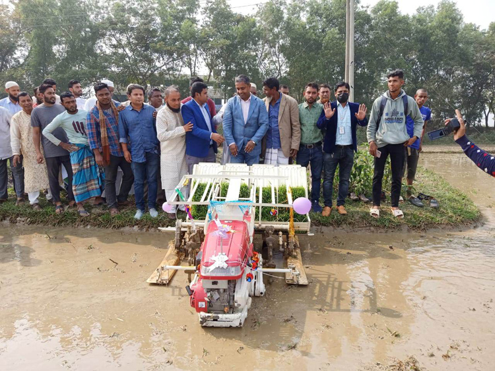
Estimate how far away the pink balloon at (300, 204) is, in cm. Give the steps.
Edge pixels: (292, 205), (311, 205)
Real span ~ 20.5 cm
Span in pixels = 311 - 292 = 19 px
Focal length ~ 370 px
Depth = focal length * real span / span in pixels = 370 * 20.5 / 19 = 399.2 cm
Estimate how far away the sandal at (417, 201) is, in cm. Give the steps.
Edge pixels: (408, 197), (424, 205)
Real span ~ 33.2 cm
Span in pixels = sqrt((424 - 408)**2 + (205 - 197)**2) = 18 px
Depth = focal length * real span / span in pixels = 370 * 33.2 / 18 = 682.4 cm
